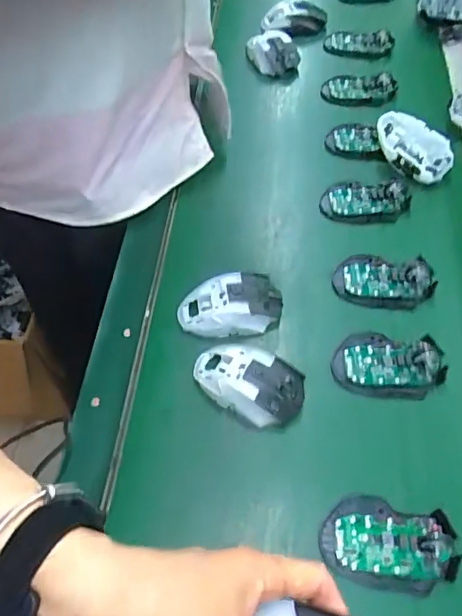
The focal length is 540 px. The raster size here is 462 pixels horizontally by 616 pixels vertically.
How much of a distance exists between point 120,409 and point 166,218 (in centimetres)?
26.2

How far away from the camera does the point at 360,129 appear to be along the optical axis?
2.572ft

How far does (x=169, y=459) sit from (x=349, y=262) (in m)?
0.332

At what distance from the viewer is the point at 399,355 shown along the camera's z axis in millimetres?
580

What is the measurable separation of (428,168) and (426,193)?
1.68 inches

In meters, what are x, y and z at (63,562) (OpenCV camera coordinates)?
(-0.072, 0.110, 0.236)

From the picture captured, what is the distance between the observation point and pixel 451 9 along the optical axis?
3.206ft

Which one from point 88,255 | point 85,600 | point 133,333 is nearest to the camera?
point 85,600

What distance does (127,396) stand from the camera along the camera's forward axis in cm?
56.5

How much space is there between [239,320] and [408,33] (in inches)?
27.03

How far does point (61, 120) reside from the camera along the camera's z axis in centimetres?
57.1

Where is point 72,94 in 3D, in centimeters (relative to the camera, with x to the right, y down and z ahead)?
(-16.0, -21.6, 53.9)

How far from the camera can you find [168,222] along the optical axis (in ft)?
2.294

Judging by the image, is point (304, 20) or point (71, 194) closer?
point (71, 194)

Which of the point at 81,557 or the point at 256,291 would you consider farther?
the point at 256,291

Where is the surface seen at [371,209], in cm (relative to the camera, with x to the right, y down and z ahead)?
(18.3, -12.9, 70.6)

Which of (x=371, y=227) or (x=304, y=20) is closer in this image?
(x=371, y=227)

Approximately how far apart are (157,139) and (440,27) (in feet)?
1.994

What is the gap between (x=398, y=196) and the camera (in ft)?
2.345

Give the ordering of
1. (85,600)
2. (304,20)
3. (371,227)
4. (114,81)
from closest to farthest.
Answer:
(85,600) < (114,81) < (371,227) < (304,20)

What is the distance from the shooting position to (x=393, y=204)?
70.8cm

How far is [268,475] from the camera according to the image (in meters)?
0.648

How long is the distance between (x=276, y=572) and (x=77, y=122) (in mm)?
491
